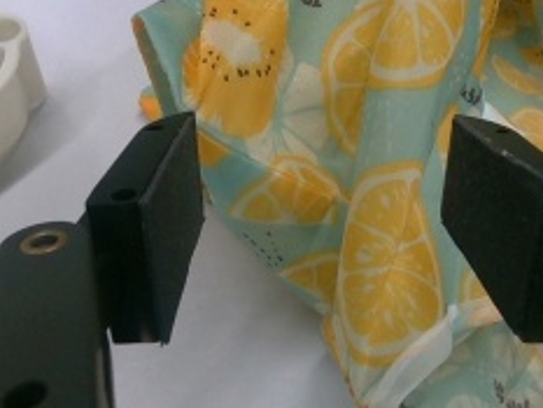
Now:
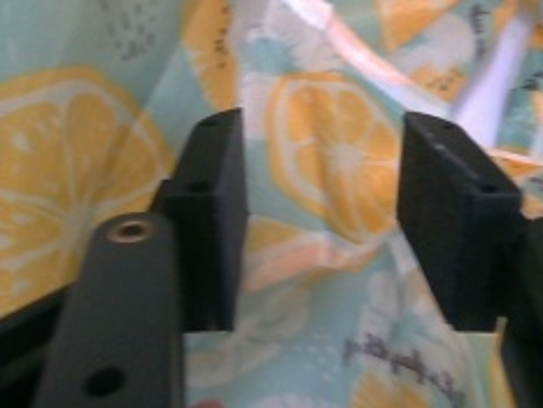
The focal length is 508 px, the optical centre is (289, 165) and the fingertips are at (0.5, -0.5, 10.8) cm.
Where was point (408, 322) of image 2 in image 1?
[522, 377]
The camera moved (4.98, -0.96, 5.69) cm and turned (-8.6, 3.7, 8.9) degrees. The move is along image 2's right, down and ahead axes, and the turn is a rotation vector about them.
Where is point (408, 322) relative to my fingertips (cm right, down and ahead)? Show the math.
Same point in image 1: (522, 377)
Lens distortion: small
Without the rotation = (522, 377) rotated by (8.6, -3.7, -8.9) degrees = (496, 255)
Shift in x = 496 - 408 = 88 px
Pixels from centre = 496 - 289 = 207 px
Depth = (focal length * move right - pixels from centre * move ahead) / shift = (508 * 4.98 - 207 * 5.69) / 88 = (2529.84 - 1177.83) / 88 = 1352.01 / 88 = 15.4 cm
Right of the camera = (x - centre x) * depth / focal length = (408 - 289) * 15.4 / 508 = 3.6 cm
Down from the camera = (y - centre y) * depth / focal length = (322 - 165) * 15.4 / 508 = 4.8 cm
Offset = (right, down, depth) - fingertips = (3.6, 4.8, 15.4) - (0.5, -0.5, 10.8) = (3.1, 5.3, 4.6) cm
Would closing now pinch that exact spot? no
